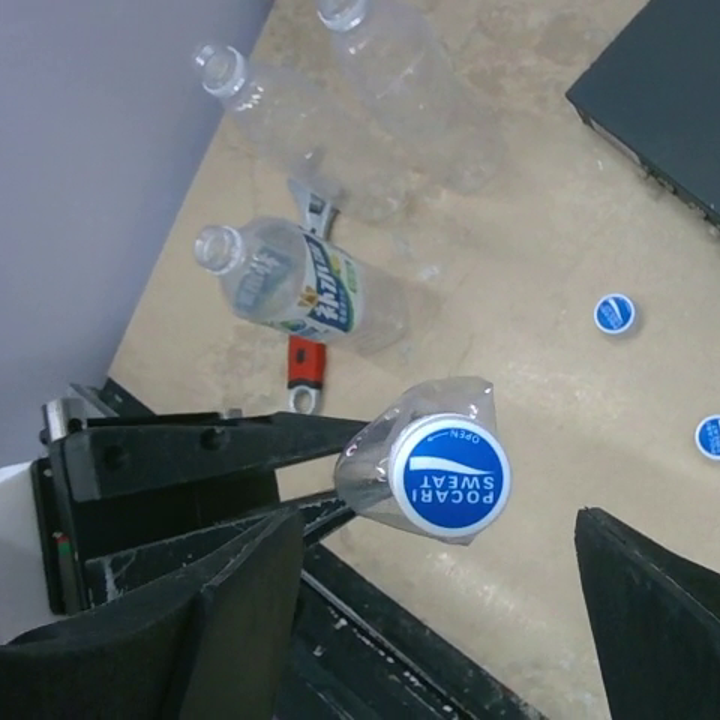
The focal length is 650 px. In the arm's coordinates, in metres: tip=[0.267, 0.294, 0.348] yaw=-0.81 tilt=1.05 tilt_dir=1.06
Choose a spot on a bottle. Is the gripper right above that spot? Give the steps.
Bottle: pixel (413, 93)
Going straight down, the gripper lands at: (466, 528)
Error right in the image ≈ -0.116 m
Error up in the image ≈ 0.277 m
Image right, in the arm's axes = (cos(yaw), sin(yaw)) = (cos(-0.81), sin(-0.81)) = (0.689, -0.724)
Image up, in the arm's axes = (-sin(yaw), cos(yaw)) = (0.724, 0.689)
Move = error right × image right + error up × image up = -0.116 × (0.689, -0.724) + 0.277 × (0.724, 0.689) = (0.121, 0.275) m
New position = tip + move = (0.267, 0.294) + (0.121, 0.275) = (0.388, 0.569) m
Distance to move = √(0.121² + 0.275²) = 0.300 m
Lined up (within 0.02 m)? 0.300 ≥ 0.02, so no
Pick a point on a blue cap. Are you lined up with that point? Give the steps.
Blue cap: pixel (717, 435)
Going straight down, the gripper lands at: (466, 528)
Error right in the image ≈ 0.038 m
Error up in the image ≈ 0.057 m
Image right, in the arm's axes = (cos(yaw), sin(yaw)) = (cos(-0.81), sin(-0.81)) = (0.689, -0.724)
Image up, in the arm's axes = (-sin(yaw), cos(yaw)) = (0.724, 0.689)
Move = error right × image right + error up × image up = 0.038 × (0.689, -0.724) + 0.057 × (0.724, 0.689) = (0.067, 0.012) m
New position = tip + move = (0.267, 0.294) + (0.067, 0.012) = (0.334, 0.306) m
Distance to move = √(0.067² + 0.012²) = 0.068 m
Lined up (within 0.02 m)? 0.068 ≥ 0.02, so no
